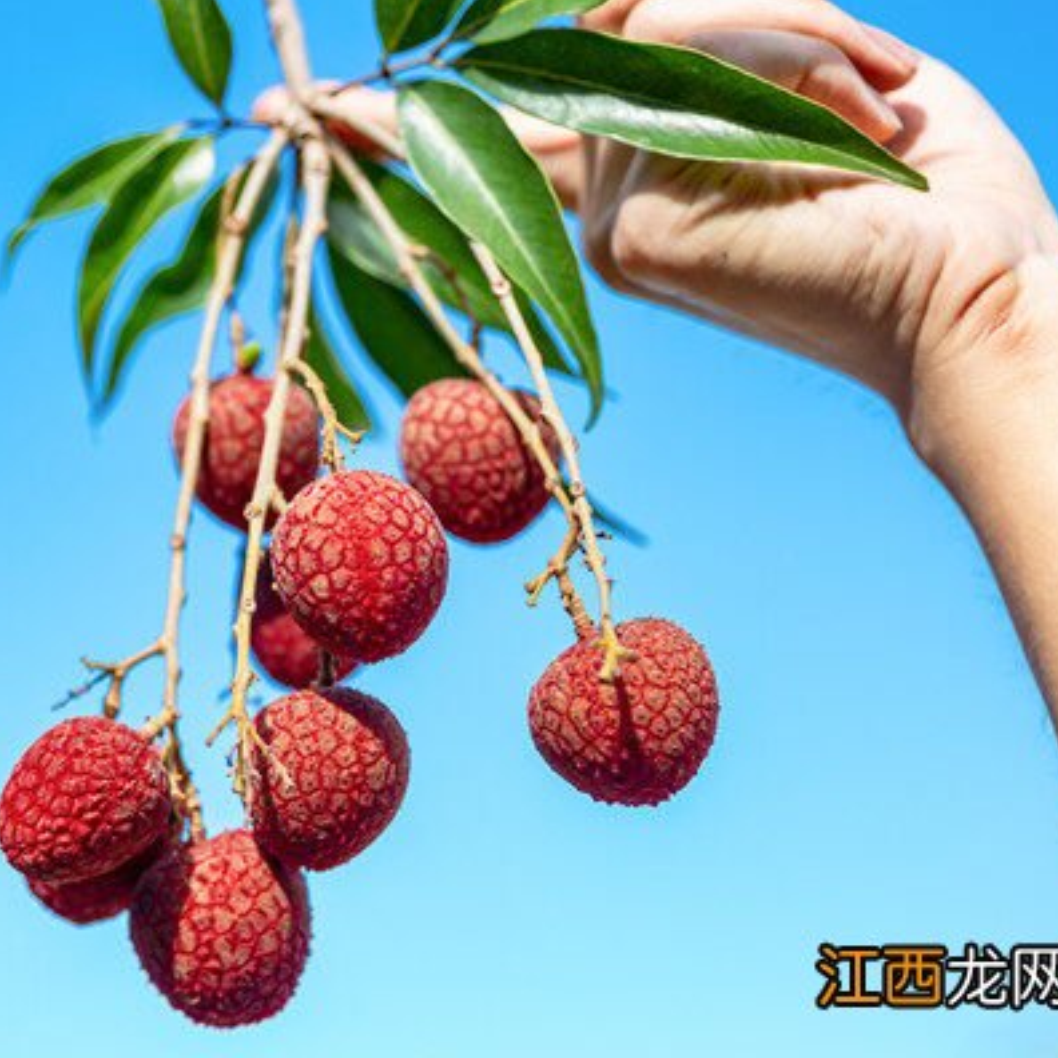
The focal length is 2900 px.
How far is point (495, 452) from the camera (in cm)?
51.9
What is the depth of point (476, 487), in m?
0.52
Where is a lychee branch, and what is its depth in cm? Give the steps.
Location: (196, 455)
Edge pixels: (196, 834), (271, 134)
Size in the image = √((271 - 196)² + (834 - 134)²) = 704 px
Real size ≈ 13.5 cm
Distance = focal length × real size / size in the image = 2900 × 13.5 / 704 = 55.6 cm
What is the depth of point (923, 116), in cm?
62.4
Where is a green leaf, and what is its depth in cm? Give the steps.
Location: (674, 105)
Edge pixels: (460, 57), (925, 180)
Size in the image = √((925 - 460)² + (180 - 57)²) = 481 px
Real size ≈ 8.8 cm
Distance = focal length × real size / size in the image = 2900 × 8.8 / 481 = 53.1 cm
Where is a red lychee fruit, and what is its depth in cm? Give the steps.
Location: (629, 714)
Edge pixels: (543, 757), (712, 674)
Size in the image = √((712 - 543)² + (757 - 674)²) = 188 px
Real size ≈ 3.1 cm
Distance = focal length × real size / size in the image = 2900 × 3.1 / 188 = 47.8 cm
